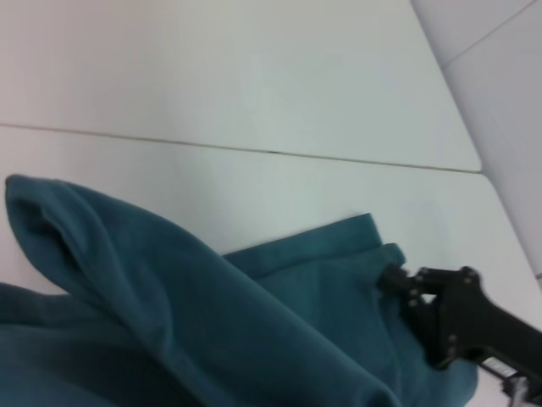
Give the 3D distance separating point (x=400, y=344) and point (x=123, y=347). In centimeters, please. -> 28.2
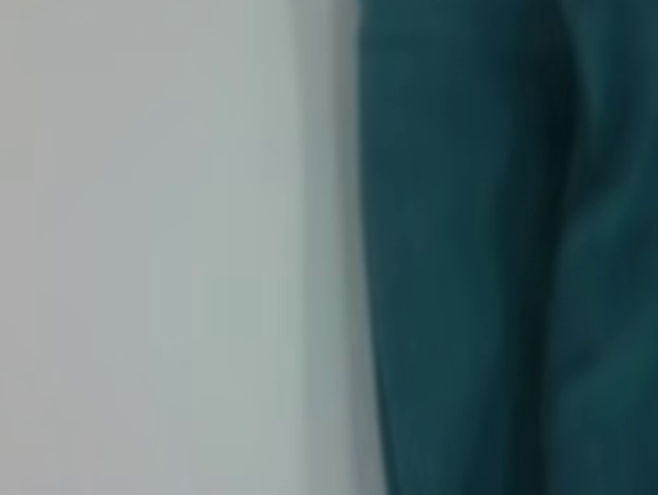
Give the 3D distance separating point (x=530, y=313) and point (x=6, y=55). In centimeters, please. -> 9.0
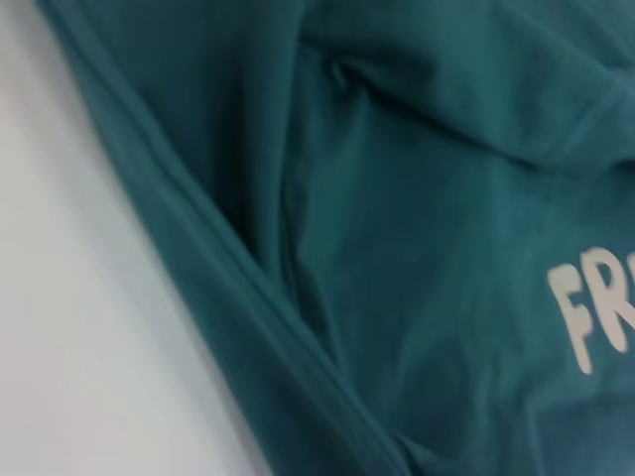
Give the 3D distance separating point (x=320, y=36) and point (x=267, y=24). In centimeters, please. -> 3.3
